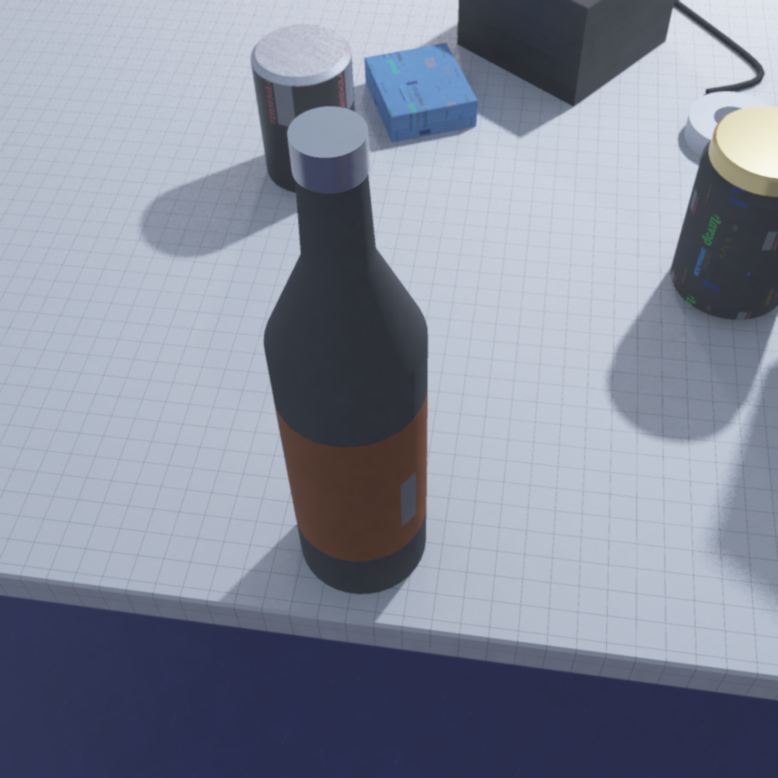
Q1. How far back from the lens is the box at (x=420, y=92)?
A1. 84.0 centimeters

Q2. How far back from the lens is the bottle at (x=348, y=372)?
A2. 43.6 centimeters

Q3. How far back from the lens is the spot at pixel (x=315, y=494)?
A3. 51.3 centimeters

